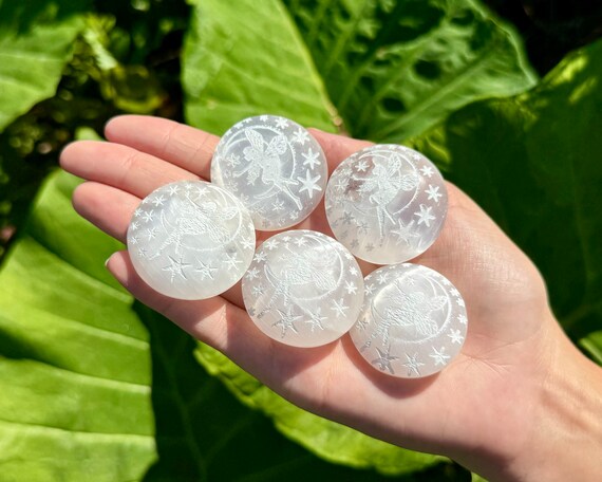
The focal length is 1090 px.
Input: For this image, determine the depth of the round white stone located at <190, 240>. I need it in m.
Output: Depth: 0.362m.
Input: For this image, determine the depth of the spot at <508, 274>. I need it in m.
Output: Depth: 0.378m.
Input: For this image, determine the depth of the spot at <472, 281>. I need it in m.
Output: Depth: 0.383m.
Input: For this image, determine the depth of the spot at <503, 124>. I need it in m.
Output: Depth: 0.413m.
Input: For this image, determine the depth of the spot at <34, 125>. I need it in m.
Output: Depth: 0.504m.
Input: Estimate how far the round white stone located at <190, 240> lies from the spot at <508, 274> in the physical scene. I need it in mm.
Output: ~111mm
